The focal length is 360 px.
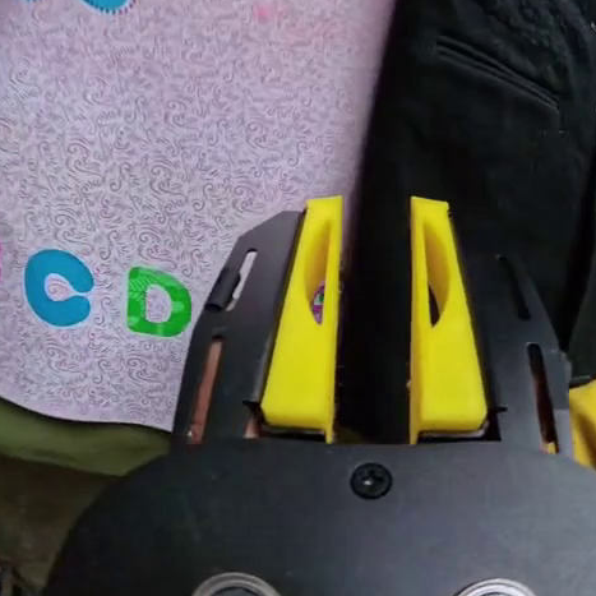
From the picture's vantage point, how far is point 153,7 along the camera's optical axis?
0.489ft

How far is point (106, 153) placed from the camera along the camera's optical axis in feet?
0.560

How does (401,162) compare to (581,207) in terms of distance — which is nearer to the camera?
(401,162)

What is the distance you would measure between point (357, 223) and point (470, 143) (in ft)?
0.298

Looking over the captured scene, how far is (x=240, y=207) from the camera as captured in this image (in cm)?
20.0

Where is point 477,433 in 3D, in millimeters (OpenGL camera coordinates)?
(34, -28, -64)

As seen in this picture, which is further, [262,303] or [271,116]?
[271,116]

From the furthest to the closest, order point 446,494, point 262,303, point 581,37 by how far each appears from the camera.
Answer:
point 581,37 → point 262,303 → point 446,494

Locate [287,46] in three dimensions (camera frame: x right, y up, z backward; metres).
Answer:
(-0.011, 0.146, -0.178)

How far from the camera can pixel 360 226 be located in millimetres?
215

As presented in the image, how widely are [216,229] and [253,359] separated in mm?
137

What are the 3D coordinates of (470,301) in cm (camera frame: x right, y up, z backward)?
(4.1, -0.2, -8.1)

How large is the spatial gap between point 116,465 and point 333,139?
10.55 inches

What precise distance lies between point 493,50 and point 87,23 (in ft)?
0.843

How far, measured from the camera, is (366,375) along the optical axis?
0.233m

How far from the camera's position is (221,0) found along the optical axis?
158 millimetres

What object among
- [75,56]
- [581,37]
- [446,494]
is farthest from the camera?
[581,37]

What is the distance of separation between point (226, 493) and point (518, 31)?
0.303m

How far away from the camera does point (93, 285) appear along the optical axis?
0.621 feet

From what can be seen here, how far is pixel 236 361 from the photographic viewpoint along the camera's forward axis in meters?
0.079

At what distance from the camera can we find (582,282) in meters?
0.285

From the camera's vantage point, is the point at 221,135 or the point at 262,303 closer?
the point at 262,303

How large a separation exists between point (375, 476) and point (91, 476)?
266 millimetres
